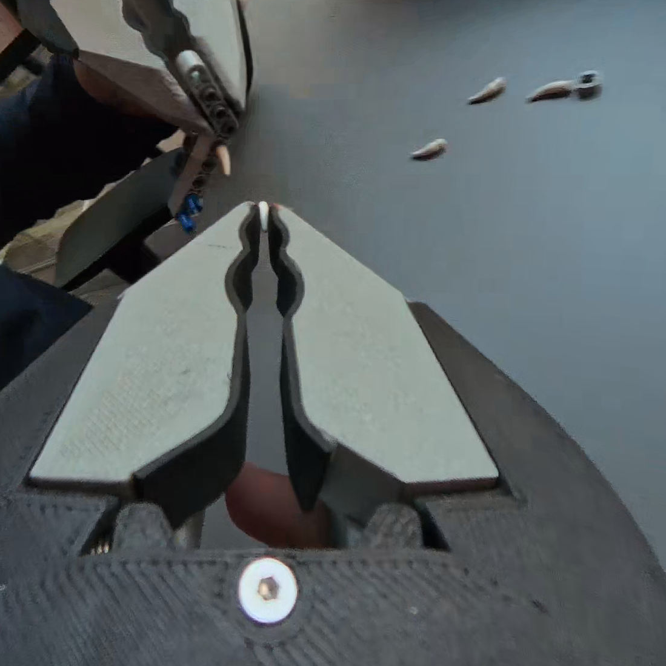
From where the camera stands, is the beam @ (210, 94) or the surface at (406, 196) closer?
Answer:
the beam @ (210, 94)
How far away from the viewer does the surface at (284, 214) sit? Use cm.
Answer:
around 12.2 cm
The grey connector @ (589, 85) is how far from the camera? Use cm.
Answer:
around 16.4 cm
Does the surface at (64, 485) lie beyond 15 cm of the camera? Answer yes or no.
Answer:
no
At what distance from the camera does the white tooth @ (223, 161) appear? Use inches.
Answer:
around 6.3 in
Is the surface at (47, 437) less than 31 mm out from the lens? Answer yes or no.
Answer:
no
